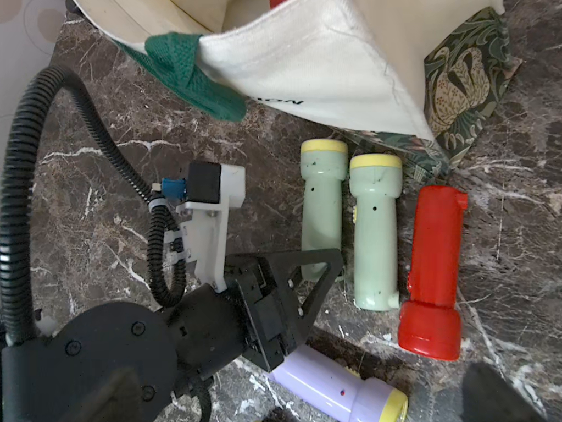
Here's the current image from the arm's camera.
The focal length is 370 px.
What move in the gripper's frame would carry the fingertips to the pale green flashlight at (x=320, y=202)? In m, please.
Right 0.016 m, down 0.080 m and forward 0.225 m.
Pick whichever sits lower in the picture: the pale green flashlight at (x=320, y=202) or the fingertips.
The fingertips.
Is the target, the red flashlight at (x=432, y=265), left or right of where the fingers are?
Right.
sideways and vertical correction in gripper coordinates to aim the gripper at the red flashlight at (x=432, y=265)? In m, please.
Right 0.099 m and down 0.095 m.
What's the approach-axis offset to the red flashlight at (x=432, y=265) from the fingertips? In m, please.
0.162 m.
